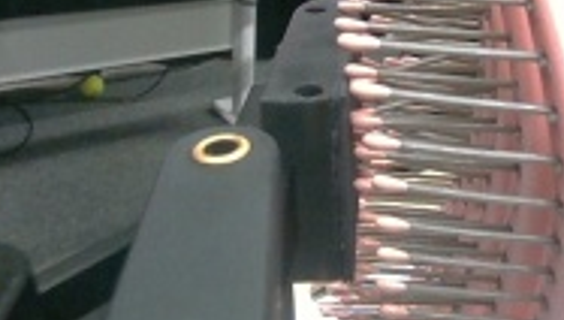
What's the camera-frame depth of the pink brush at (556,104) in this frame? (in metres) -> About 0.072 metres.
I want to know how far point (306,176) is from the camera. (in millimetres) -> Close to 86 millimetres.
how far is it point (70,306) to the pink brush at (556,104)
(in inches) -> About 2.3 inches apart.
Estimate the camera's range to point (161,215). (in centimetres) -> Point (161,215) sits about 7.0 centimetres away.
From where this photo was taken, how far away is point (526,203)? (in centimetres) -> Somewhere near 7.8 centimetres.
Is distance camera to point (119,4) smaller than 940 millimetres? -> No
